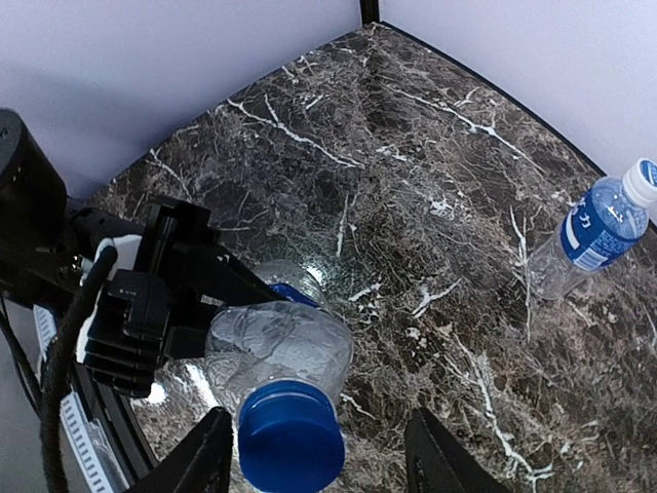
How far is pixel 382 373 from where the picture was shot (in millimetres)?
345

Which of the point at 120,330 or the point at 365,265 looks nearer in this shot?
the point at 120,330

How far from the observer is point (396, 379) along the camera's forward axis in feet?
1.114

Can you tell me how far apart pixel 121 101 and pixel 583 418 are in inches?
30.78

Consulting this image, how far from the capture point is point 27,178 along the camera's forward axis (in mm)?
120

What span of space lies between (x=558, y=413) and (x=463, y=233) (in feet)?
0.783

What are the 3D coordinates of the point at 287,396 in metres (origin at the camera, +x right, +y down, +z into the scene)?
(-0.009, 0.043, 0.095)

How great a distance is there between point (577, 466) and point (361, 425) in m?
0.253

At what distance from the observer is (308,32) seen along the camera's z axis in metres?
0.615

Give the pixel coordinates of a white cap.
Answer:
(644,181)

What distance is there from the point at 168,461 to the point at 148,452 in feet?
1.238

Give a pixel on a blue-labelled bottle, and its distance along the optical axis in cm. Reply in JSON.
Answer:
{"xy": [595, 231], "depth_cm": 22.2}

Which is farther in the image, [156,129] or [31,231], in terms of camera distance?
[156,129]

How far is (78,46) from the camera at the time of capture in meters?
0.377

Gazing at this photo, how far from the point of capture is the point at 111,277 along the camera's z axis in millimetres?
109

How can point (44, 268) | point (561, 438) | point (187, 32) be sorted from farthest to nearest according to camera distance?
point (187, 32) → point (561, 438) → point (44, 268)

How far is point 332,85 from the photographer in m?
0.541

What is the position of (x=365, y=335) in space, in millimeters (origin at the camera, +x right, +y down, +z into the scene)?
(50, 93, 365)

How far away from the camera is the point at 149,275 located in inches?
4.78
